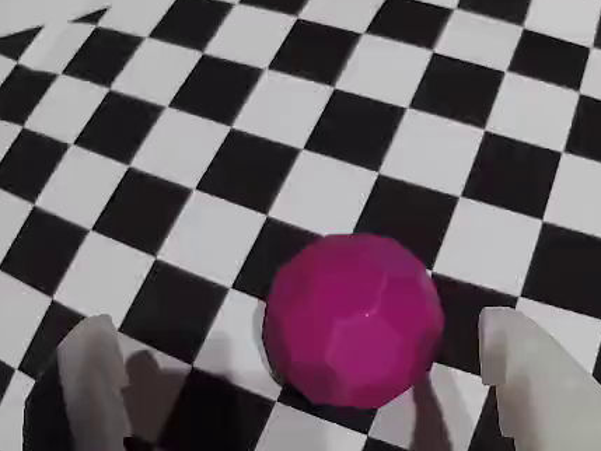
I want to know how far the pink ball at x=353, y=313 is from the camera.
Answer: 13.1 centimeters
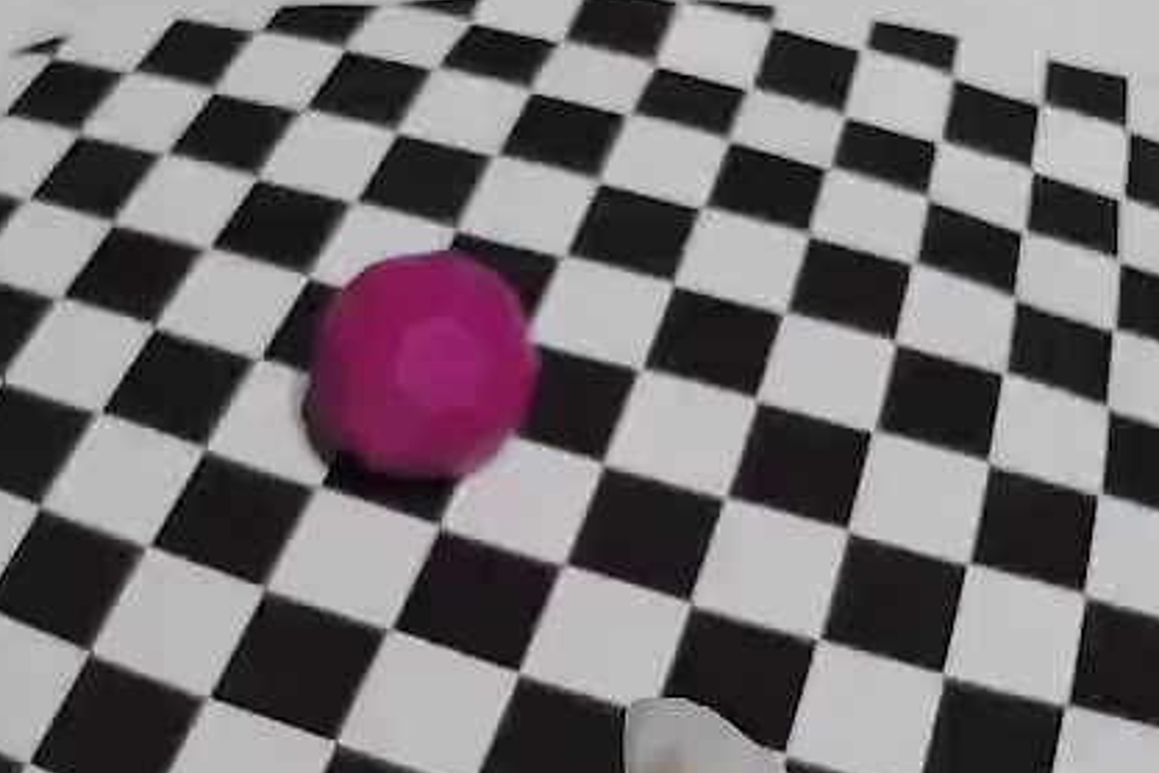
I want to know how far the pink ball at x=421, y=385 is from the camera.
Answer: 21.7 centimeters
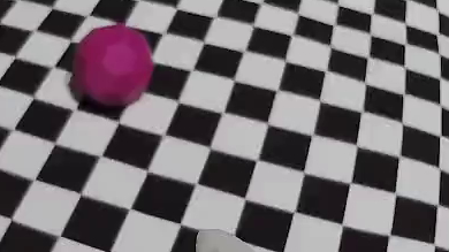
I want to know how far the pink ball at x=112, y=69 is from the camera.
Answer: 25.2 centimeters
